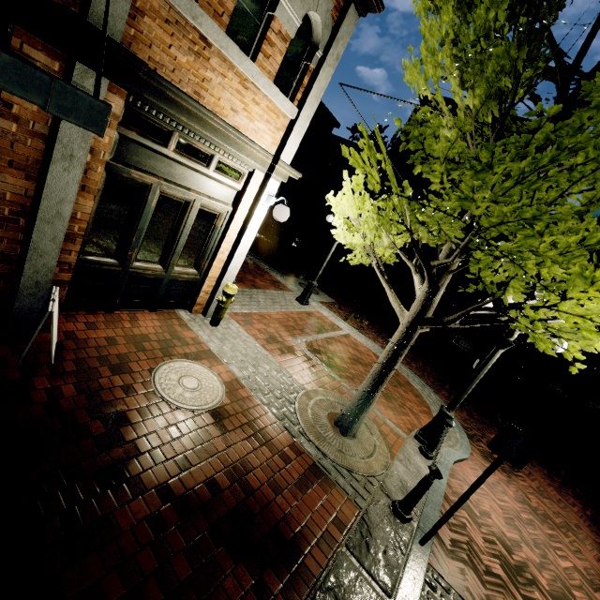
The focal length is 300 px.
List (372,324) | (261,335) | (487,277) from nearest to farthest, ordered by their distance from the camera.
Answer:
(487,277) < (261,335) < (372,324)

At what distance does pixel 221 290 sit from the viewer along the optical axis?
6.11m

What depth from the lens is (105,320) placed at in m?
4.68

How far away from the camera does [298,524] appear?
3281 mm

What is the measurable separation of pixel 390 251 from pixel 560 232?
3114mm

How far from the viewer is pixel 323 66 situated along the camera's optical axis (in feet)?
16.0

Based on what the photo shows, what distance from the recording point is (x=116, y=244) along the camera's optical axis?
4.51 metres

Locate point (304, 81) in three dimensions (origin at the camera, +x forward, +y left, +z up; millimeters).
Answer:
(4957, -70, 3617)

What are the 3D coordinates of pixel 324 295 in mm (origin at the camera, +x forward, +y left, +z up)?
(13773, -1141, 194)

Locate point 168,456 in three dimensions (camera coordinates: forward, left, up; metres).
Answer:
(3.23, 1.42, -1.68)

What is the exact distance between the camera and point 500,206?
2299 mm

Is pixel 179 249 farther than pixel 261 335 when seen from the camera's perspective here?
No

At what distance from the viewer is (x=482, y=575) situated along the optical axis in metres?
4.05

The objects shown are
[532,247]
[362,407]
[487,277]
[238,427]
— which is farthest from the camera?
[362,407]

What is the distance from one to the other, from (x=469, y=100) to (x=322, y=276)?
14.4 m

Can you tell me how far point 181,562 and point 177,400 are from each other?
1760mm

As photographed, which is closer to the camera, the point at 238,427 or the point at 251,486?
the point at 251,486

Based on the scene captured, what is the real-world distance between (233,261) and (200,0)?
11.9 feet

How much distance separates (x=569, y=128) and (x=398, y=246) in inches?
116

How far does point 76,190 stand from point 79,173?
0.19 metres

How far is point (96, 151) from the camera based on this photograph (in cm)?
346

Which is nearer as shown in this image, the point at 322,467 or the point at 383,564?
the point at 383,564

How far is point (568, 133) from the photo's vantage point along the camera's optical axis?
2.76 meters
